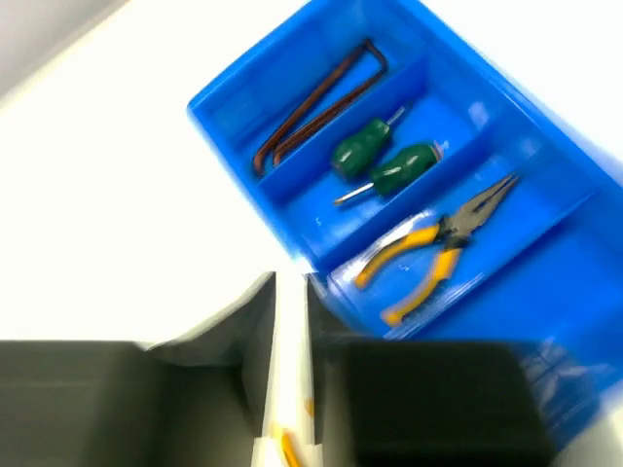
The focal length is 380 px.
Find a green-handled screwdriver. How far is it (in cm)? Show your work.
Pixel: (392, 175)
Edges: (380, 164), (396, 189)
Span in pixels = √((396 − 380)² + (189 − 164)²) = 30 px
Physical span ≈ 2.5 cm
Distance from the camera = focal length × physical span / span in pixels = 380 × 2.5 / 30 = 31.7 cm
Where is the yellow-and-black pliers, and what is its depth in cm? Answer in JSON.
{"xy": [455, 229], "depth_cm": 31.1}
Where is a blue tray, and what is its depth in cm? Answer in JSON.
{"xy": [537, 277], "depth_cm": 29.7}
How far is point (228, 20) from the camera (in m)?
0.43
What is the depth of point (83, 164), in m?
0.44
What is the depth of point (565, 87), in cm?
32.5
